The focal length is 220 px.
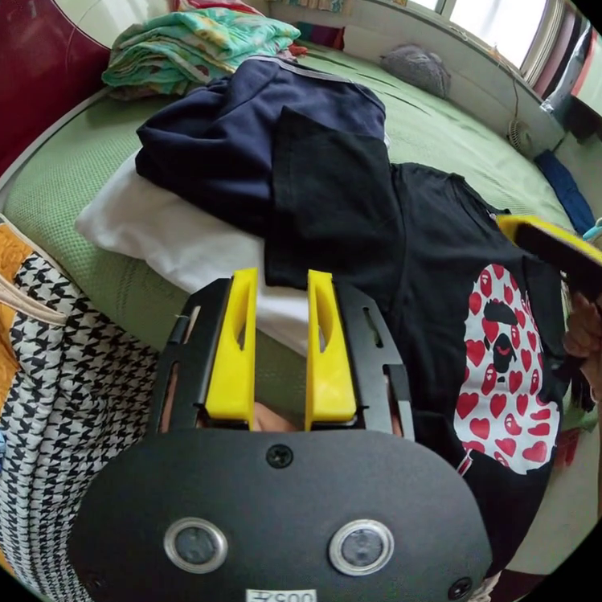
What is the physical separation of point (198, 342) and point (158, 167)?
17.2cm

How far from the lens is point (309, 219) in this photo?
0.723ft

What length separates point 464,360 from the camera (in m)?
0.25

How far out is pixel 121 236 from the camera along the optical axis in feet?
0.53

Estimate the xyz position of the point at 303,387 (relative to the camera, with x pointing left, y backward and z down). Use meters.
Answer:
(-0.003, -0.235, 0.094)

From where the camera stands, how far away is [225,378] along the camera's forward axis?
7.0cm

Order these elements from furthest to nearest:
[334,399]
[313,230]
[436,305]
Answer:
[436,305], [313,230], [334,399]

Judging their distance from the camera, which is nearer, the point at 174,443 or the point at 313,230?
the point at 174,443

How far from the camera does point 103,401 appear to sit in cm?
25.1

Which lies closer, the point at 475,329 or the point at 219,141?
the point at 219,141

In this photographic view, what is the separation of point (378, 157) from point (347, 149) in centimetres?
4.5

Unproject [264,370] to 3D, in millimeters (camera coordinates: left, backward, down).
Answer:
(38, -229, 74)

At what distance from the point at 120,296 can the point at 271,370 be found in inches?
7.42

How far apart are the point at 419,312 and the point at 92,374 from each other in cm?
45.1

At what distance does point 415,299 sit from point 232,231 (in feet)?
0.74

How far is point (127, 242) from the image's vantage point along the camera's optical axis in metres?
0.17

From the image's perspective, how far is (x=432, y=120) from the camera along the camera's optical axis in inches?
21.03

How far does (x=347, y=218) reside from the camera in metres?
0.23

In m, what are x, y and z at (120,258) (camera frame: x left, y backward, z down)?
(0.197, -0.195, -0.044)

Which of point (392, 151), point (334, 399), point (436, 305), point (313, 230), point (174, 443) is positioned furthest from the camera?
point (392, 151)

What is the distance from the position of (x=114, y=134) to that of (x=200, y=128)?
1.070ft

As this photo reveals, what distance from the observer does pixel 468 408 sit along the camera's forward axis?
24.3 centimetres

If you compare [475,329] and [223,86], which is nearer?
[223,86]
